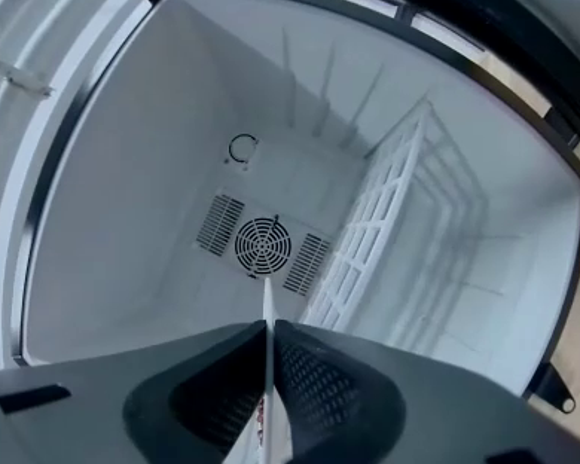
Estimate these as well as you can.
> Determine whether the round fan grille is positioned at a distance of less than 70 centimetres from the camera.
Yes.
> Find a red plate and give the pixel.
Not in frame.
